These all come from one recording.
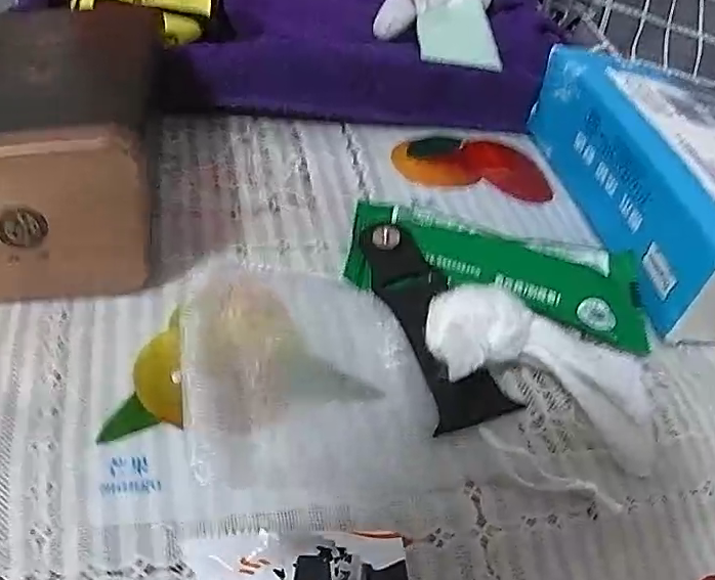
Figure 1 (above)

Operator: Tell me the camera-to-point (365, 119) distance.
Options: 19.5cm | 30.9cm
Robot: 30.9cm
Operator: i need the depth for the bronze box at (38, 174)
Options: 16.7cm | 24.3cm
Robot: 16.7cm
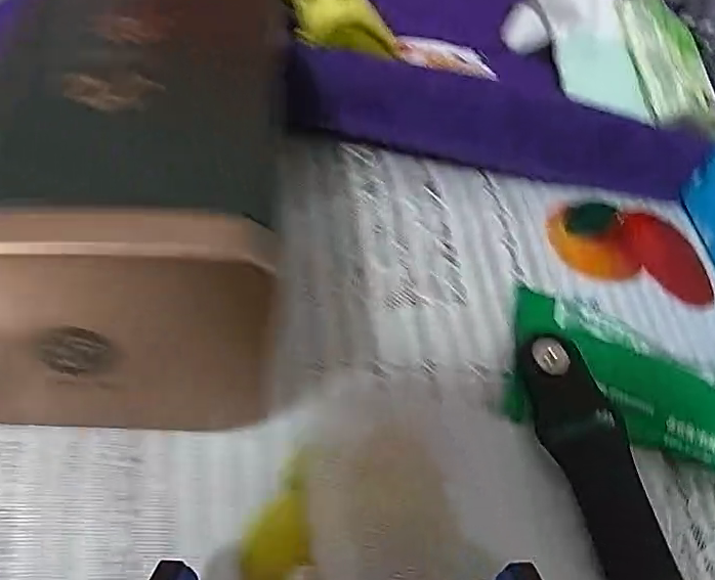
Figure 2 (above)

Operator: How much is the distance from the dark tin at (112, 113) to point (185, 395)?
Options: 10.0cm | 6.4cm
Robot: 6.4cm
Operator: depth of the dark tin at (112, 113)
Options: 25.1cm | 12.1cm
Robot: 12.1cm
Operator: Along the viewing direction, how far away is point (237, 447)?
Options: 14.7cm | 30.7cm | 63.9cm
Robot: 14.7cm
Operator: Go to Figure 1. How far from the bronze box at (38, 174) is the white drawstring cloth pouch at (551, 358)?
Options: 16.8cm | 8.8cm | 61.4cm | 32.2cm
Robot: 16.8cm
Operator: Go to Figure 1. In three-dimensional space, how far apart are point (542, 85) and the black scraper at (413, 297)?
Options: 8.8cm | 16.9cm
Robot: 16.9cm
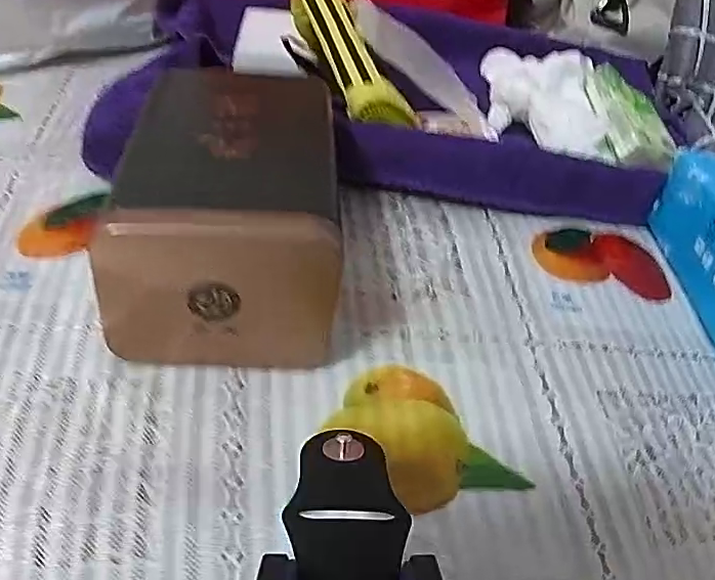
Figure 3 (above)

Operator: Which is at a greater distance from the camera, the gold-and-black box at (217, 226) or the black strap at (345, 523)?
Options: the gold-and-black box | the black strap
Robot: the gold-and-black box
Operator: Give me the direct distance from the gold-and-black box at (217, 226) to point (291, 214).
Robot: 2.3cm
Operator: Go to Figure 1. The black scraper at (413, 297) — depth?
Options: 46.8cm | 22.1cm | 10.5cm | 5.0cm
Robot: 22.1cm
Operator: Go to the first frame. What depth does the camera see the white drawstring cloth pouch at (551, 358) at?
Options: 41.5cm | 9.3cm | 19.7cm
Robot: 19.7cm
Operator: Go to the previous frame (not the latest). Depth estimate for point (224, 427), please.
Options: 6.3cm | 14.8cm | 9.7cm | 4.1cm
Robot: 14.8cm
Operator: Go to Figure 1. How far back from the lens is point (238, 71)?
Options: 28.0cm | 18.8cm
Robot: 28.0cm
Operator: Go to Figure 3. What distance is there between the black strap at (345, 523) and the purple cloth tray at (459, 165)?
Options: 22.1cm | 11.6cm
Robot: 22.1cm
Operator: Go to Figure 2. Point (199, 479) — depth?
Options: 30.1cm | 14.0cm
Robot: 14.0cm
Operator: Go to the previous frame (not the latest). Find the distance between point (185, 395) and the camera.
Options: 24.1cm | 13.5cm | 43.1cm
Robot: 13.5cm
